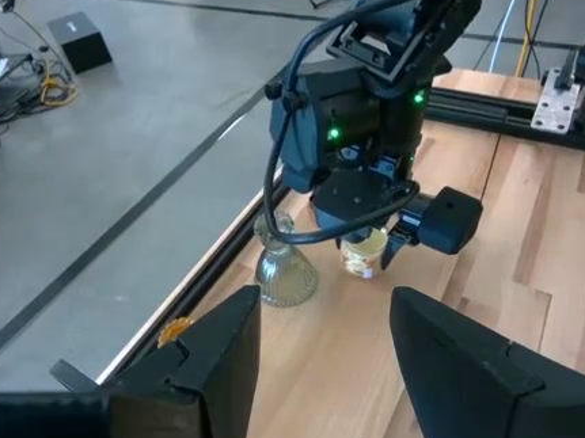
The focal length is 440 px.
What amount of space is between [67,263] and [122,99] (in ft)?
4.18

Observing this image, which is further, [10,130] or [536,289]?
[10,130]

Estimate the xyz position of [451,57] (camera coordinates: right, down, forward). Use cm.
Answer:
(91.0, -92.7, 253.8)

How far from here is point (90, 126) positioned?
2503 mm

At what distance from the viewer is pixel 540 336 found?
1.484 feet

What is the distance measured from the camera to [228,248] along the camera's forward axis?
57.2 centimetres

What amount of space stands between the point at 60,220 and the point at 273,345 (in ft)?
6.13

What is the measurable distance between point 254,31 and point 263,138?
1.29 meters

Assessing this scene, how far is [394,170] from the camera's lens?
0.38 metres

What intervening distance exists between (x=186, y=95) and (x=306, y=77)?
2.48 m

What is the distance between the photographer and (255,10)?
133.19 inches

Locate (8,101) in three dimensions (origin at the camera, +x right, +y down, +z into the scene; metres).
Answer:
(-1.774, -0.739, 2.715)

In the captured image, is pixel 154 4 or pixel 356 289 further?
pixel 154 4

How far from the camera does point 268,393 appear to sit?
398 millimetres

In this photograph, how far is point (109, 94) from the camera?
8.993ft

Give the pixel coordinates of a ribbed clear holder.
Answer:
[284, 271]

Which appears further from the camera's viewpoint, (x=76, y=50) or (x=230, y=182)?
(x=76, y=50)

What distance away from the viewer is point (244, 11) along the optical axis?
3386 millimetres
